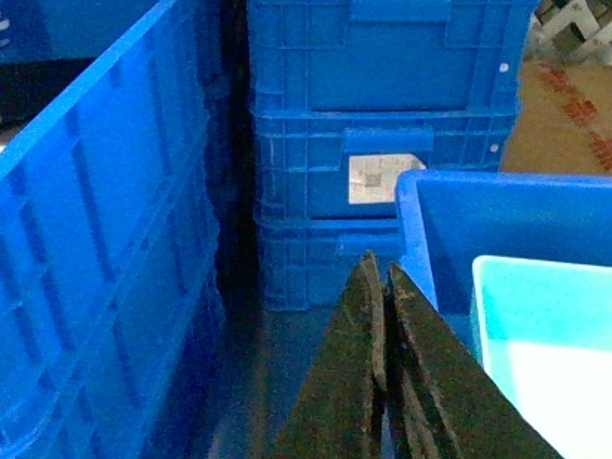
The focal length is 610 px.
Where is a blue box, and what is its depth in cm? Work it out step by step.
Location: (340, 42)
Endpoints: (249, 11), (534, 10)
Span in pixels = √((534 - 249)² + (11 - 10)²) = 285 px
Actual span ≈ 29.9 cm
Depth = focal length · actual span / span in pixels = 610 · 29.9 / 285 = 64.0 cm
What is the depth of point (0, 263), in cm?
30.7
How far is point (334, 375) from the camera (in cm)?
7.4
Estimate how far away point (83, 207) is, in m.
0.39
